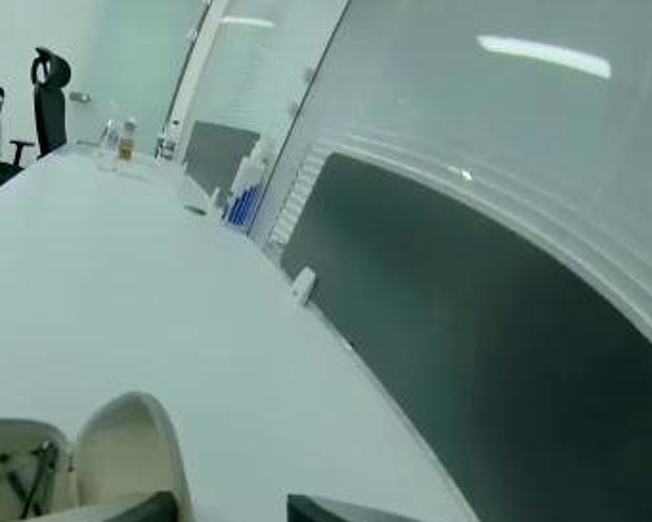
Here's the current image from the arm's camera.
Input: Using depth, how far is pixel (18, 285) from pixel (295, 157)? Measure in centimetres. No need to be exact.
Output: Roughly 63cm.
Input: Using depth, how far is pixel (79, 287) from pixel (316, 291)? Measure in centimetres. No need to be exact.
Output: Roughly 38cm.
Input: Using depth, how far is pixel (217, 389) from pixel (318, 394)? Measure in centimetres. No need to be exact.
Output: Roughly 13cm.
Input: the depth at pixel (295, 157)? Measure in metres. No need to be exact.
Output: Roughly 0.72m.
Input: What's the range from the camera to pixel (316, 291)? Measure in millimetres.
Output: Roughly 534mm.
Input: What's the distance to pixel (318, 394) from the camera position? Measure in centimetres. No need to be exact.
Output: Roughly 32cm.
